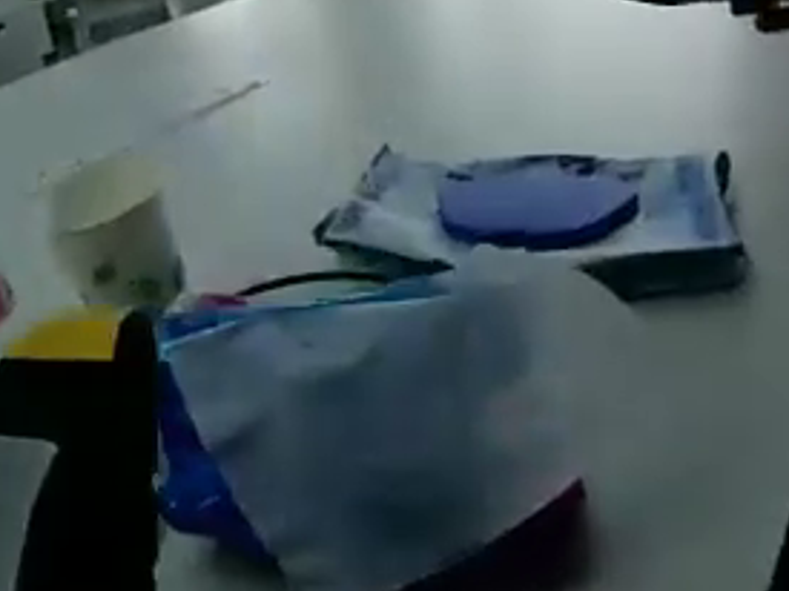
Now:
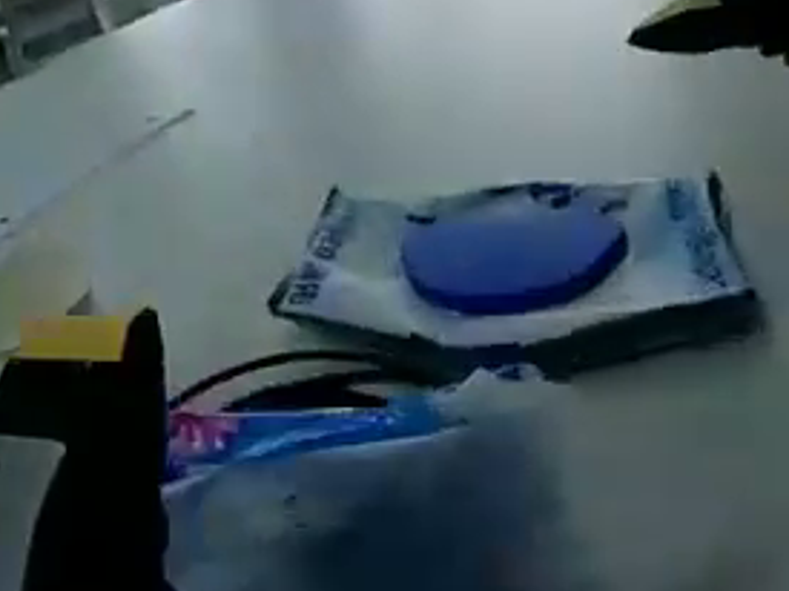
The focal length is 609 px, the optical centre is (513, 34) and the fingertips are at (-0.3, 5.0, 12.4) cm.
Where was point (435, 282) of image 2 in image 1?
[463, 221]
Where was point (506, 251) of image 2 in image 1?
[529, 203]
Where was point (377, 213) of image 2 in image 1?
[421, 172]
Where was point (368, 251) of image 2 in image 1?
[408, 197]
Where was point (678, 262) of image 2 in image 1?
[680, 222]
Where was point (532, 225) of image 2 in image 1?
[556, 186]
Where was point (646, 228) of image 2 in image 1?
[657, 194]
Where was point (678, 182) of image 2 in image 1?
[689, 159]
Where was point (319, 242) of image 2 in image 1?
[366, 186]
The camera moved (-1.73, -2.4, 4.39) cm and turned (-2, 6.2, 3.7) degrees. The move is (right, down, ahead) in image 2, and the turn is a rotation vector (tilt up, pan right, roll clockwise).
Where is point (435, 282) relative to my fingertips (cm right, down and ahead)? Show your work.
Match in image 1: (463, 221)
Lens distortion: too large to triangulate
Depth ≈ 26.5 cm
Right of the camera ≈ -3.7 cm
Down from the camera ≈ 11.5 cm
From the fingertips = (right, down, depth) - fingertips = (-3.7, 11.5, 26.5) - (-0.3, 5.0, 12.4) = (-3.4, 6.5, 14.1) cm
Would the fingertips close on that exact spot? no
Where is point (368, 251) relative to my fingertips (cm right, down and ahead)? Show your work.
Match in image 1: (408, 197)
Lens distortion: too large to triangulate
Depth ≈ 29.7 cm
Right of the camera ≈ -7.6 cm
Down from the camera ≈ 11.3 cm
From the fingertips = (right, down, depth) - fingertips = (-7.6, 11.3, 29.7) - (-0.3, 5.0, 12.4) = (-7.3, 6.3, 17.3) cm
Would the fingertips close on that exact spot? no
